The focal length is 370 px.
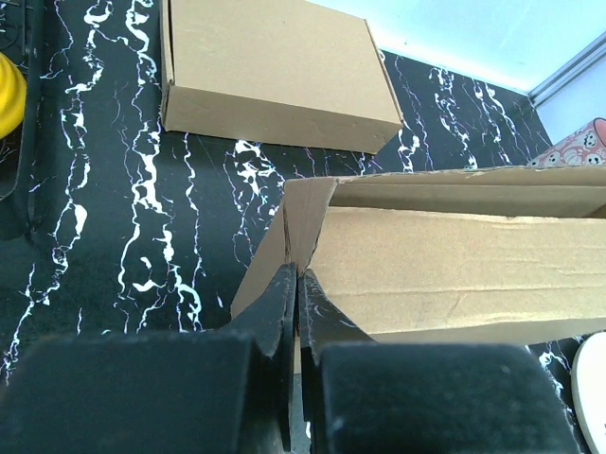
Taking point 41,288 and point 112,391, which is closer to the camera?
point 112,391

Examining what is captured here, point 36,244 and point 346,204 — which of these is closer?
point 346,204

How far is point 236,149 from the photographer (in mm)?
392

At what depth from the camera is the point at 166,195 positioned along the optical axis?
338 mm

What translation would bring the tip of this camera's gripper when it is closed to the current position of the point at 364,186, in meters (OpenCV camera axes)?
(0.030, -0.040, 0.026)

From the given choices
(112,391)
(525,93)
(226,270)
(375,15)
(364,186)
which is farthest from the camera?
(525,93)

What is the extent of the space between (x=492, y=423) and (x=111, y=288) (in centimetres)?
30.7

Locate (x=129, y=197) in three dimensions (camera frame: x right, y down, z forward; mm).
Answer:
(-154, -29, 323)

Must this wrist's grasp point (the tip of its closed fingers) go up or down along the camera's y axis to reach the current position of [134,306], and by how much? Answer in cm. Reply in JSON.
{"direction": "down", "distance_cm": 4.1}

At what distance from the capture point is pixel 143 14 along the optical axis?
42.3 centimetres

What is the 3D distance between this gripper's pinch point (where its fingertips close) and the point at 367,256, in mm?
36

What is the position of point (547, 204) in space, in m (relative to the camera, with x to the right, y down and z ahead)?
(0.142, -0.015, 0.214)

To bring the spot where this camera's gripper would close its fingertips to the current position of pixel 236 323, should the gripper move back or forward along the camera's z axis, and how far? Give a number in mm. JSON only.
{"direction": "back", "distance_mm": 61}

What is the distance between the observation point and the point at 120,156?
1.104 ft

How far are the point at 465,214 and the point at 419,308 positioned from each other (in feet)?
0.21

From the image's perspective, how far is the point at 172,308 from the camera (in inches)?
11.73

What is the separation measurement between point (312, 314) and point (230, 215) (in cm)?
27.3

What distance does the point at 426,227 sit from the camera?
0.18 m

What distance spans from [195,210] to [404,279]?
23.3 centimetres

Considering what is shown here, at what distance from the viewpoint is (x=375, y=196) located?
0.18 metres

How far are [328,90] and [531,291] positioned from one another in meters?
0.30

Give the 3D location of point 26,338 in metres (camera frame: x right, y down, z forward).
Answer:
(-0.191, 0.074, 0.251)

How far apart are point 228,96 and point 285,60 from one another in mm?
92

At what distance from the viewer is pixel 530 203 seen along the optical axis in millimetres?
209

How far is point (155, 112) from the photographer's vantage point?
372mm

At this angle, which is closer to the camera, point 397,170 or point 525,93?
point 397,170

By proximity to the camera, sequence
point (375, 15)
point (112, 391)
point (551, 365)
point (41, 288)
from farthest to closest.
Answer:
point (375, 15), point (551, 365), point (41, 288), point (112, 391)
